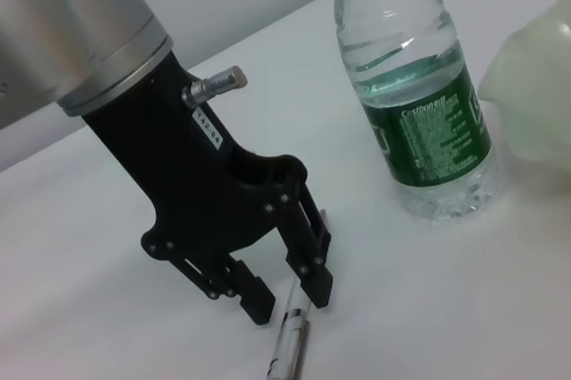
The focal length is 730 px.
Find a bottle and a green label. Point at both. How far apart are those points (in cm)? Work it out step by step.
Bottle: pixel (397, 36), depth: about 35.7 cm
Green label: pixel (432, 138), depth: about 37.7 cm
Offset across the image: about 5.4 cm
Depth offset = 37.7 - 35.7 = 2.0 cm
Distance = sqrt(offset across the image^2 + depth offset^2) = sqrt(5.4^2 + 2.0^2) = 5.8 cm
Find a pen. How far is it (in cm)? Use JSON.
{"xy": [283, 379], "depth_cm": 34.8}
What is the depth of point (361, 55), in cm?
36.6
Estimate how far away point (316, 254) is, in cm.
35.7
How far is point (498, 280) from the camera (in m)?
0.358
